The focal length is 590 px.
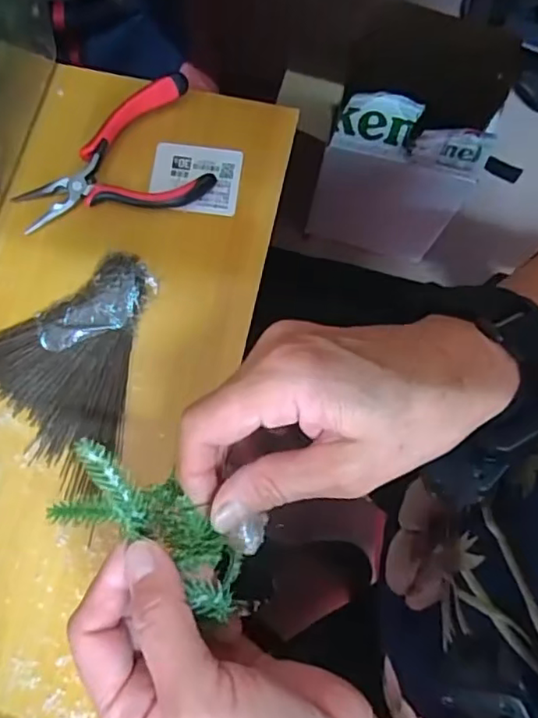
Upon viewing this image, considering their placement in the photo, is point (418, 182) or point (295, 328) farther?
point (418, 182)

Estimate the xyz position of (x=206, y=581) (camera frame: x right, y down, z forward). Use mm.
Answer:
(-25, 85, 225)

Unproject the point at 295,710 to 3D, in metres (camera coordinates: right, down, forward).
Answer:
(0.008, 0.115, 0.197)

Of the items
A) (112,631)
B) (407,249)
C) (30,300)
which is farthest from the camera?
(407,249)

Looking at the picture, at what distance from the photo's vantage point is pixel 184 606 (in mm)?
205

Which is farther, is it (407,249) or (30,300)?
(407,249)

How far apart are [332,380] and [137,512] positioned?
9.0 centimetres

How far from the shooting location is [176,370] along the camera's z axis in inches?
14.17

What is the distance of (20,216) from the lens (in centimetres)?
37.1

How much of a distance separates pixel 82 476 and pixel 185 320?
11.4cm

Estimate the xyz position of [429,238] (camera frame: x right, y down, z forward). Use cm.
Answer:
(22.9, -17.6, 86.5)

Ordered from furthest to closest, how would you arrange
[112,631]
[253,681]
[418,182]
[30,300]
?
[418,182]
[30,300]
[112,631]
[253,681]

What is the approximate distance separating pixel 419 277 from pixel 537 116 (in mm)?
361

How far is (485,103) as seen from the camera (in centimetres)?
103.5

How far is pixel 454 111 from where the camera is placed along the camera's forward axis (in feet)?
3.415

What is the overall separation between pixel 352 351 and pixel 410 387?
25mm

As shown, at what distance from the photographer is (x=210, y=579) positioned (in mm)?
226

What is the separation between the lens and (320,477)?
0.745 feet

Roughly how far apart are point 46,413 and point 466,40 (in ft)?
2.957

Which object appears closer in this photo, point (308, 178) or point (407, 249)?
point (308, 178)

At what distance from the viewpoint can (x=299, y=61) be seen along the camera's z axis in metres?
0.943

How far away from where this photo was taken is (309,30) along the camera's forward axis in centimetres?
88.6

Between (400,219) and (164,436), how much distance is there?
604 millimetres
